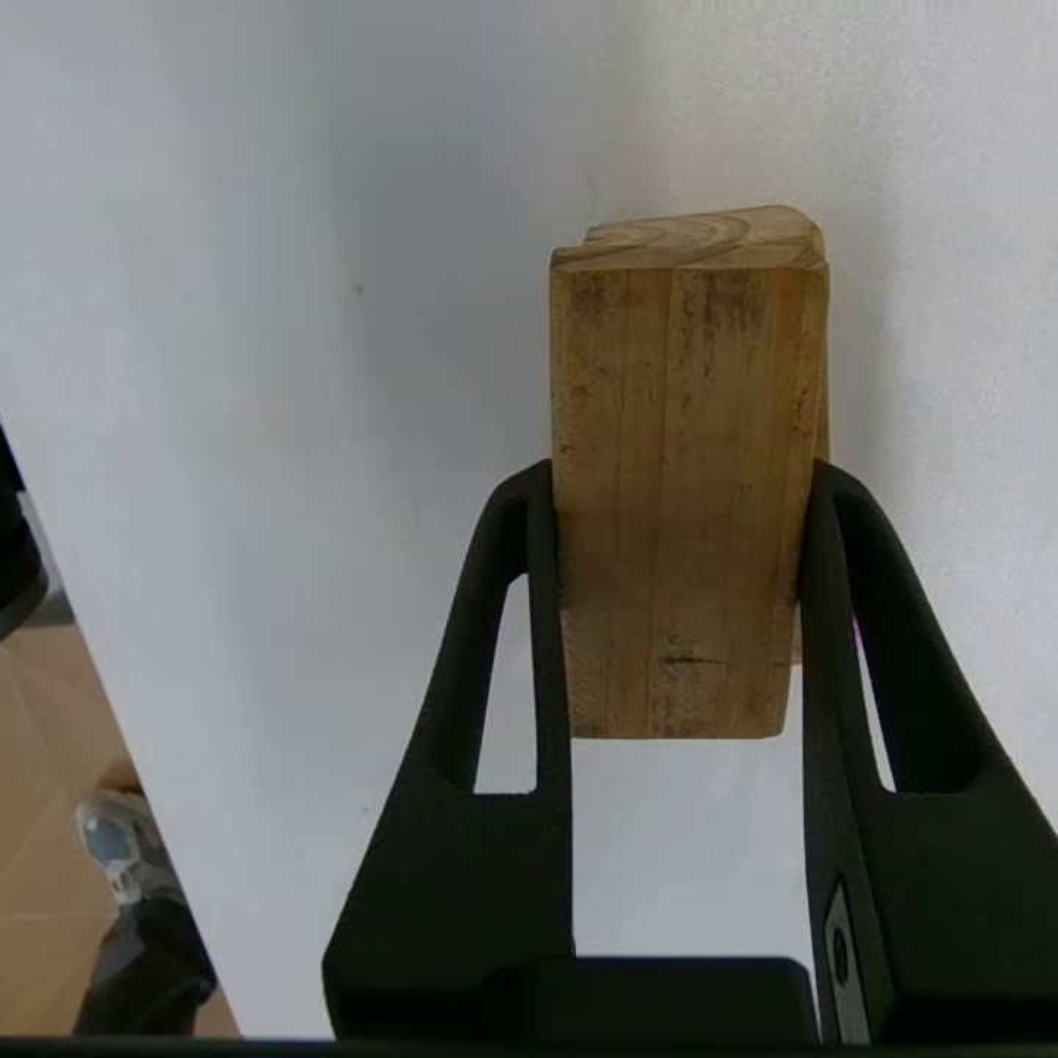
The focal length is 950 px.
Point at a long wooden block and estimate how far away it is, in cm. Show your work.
Pixel: (689, 296)
Edge pixels: (553, 471), (810, 471)
Size in the image = 810 - 553 = 257 px
Physical size ≈ 3.1 cm
Distance = focal length · physical size / size in the image = 950 · 3.1 / 257 = 11.5 cm
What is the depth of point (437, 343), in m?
0.158
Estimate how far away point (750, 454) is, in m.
0.114
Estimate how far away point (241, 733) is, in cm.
19.0
